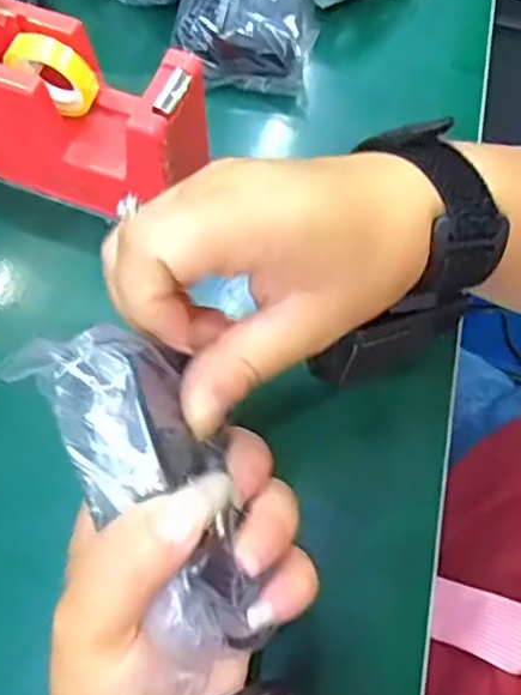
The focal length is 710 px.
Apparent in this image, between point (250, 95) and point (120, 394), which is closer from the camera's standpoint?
point (120, 394)

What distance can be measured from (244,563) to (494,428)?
301mm

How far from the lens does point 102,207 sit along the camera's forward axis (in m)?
0.349

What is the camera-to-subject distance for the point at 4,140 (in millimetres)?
327

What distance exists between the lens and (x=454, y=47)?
0.403 meters

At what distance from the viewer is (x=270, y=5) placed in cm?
37.0

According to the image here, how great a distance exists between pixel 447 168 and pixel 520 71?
468 millimetres

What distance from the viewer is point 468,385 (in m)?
0.506

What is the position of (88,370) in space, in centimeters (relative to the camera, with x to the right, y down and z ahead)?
(-4.6, 0.6, 18.9)

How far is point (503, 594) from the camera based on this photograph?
0.353 metres

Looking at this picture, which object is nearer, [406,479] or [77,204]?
[406,479]

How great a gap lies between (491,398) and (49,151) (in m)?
0.338

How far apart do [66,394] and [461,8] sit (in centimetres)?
35.0

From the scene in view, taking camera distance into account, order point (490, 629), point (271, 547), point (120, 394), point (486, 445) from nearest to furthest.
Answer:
point (120, 394), point (271, 547), point (490, 629), point (486, 445)

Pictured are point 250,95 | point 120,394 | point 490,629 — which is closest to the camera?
point 120,394

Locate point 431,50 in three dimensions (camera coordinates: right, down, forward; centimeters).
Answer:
(9.8, -17.0, 40.5)

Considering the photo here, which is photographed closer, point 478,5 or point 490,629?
point 490,629

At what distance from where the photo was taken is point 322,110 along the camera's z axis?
39.9 cm

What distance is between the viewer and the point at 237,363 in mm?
215

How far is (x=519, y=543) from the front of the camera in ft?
1.225

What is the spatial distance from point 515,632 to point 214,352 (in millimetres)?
220

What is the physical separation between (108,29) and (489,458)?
0.350 meters

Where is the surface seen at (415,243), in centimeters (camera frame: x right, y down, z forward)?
(4.9, -3.3, 22.8)
